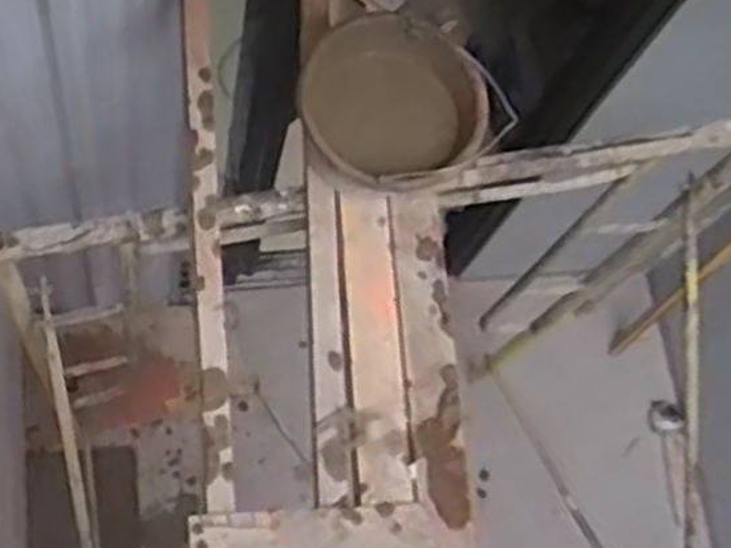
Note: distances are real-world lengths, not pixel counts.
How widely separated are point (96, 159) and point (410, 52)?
3.456 feet

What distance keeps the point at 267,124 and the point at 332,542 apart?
1259 millimetres

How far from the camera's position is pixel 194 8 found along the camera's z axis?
1.500 m

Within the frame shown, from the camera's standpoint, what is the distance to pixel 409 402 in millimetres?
1395

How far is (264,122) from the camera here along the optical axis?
234.4 centimetres

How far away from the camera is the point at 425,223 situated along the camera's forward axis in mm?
1482

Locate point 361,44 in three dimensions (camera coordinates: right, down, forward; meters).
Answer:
(-0.009, -0.312, 1.395)

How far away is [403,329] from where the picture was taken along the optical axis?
141.0cm

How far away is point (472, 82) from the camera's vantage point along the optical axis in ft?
4.616

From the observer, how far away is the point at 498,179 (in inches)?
63.31

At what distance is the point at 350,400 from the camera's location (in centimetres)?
141.1

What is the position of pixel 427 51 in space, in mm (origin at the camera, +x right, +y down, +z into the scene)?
(80, -304, 1414)

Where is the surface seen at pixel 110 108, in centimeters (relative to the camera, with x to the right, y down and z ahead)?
(-52.5, -34.4, 203.1)

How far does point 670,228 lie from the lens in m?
2.216
